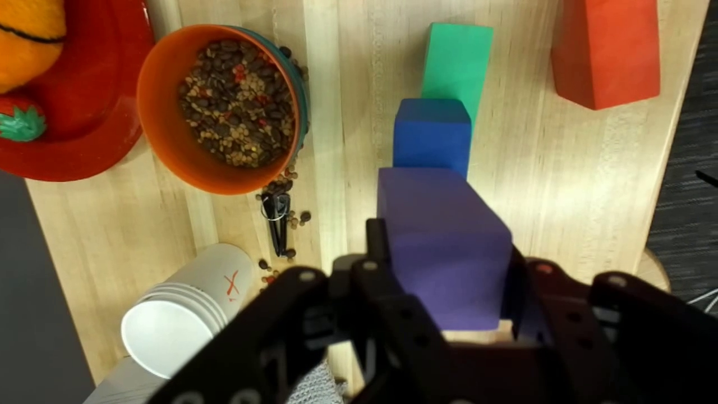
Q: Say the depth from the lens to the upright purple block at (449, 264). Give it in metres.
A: 0.131
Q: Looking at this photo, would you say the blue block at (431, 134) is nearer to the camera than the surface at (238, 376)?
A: No.
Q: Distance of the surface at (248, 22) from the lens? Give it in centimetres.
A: 33.2
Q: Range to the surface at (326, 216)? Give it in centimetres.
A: 38.9
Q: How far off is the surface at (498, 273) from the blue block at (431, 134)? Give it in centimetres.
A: 8.4
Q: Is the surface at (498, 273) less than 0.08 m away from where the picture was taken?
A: No.
